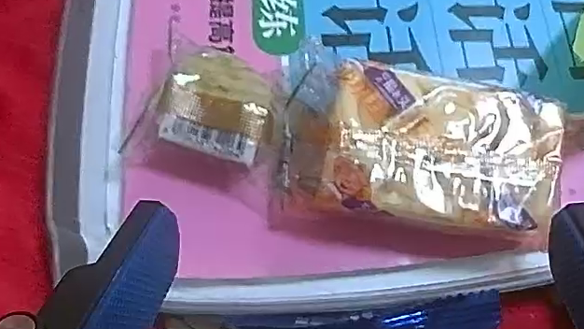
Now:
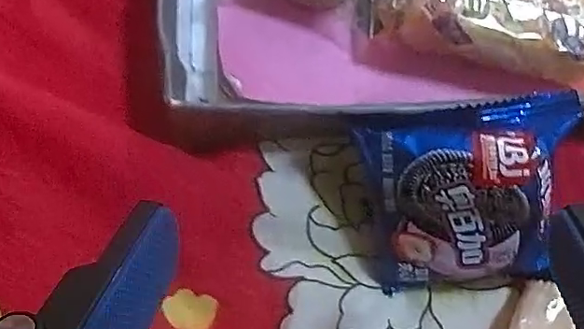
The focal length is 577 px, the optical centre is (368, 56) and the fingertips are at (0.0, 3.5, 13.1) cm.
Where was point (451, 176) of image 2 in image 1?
out of view
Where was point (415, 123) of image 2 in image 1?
out of view
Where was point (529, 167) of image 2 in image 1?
out of view
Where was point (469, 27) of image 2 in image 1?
[386, 204]
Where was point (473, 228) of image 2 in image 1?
out of view
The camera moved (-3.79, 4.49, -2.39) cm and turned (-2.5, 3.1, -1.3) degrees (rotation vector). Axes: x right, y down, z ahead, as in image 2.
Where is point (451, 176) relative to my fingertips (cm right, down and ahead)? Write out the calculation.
In image 1: out of view, so can't triangulate
Depth by eye ≈ 15.8 cm
Right of the camera = (x − centre x) × depth / focal length = (451 − 368) × 15.8 / 577 = 2.3 cm
Down from the camera = (y − centre y) × depth / focal length = (176 − 56) × 15.8 / 577 = 3.3 cm
From the fingertips = (right, down, depth) − fingertips = (2.3, 3.3, 15.8) − (0.0, 3.5, 13.1) = (2.3, -0.2, 2.7) cm
Between the fingers? no
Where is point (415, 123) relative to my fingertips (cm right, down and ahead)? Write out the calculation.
In image 1: out of view, so can't triangulate
Depth by eye ≈ 16.2 cm
Right of the camera = (x − centre x) × depth / focal length = (415 − 368) × 16.2 / 577 = 1.3 cm
Down from the camera = (y − centre y) × depth / focal length = (123 − 56) × 16.2 / 577 = 1.9 cm
From the fingertips = (right, down, depth) − fingertips = (1.3, 1.9, 16.2) − (0.0, 3.5, 13.1) = (1.3, -1.6, 3.1) cm
Between the fingers? no
